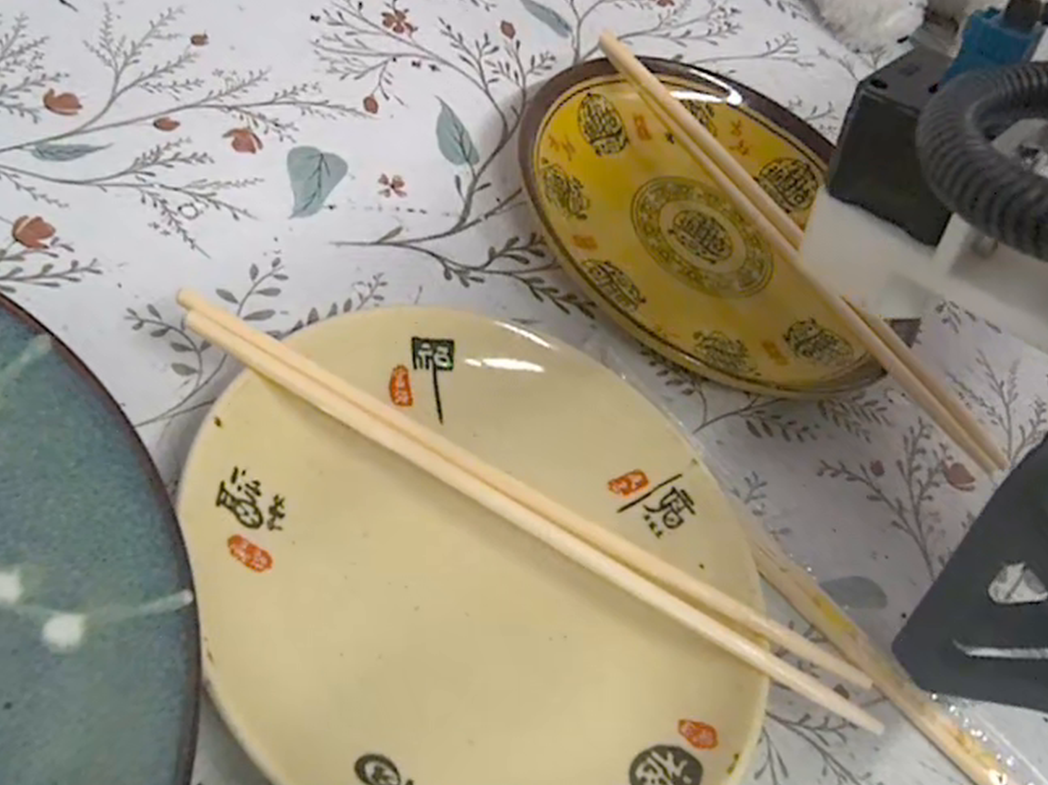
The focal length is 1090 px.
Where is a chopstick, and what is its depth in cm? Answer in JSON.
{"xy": [677, 594], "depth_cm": 27.5}
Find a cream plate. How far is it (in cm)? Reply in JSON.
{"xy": [504, 729], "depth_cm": 25.0}
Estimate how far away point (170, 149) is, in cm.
33.2
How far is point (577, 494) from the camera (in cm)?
29.4
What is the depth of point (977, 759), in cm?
28.5
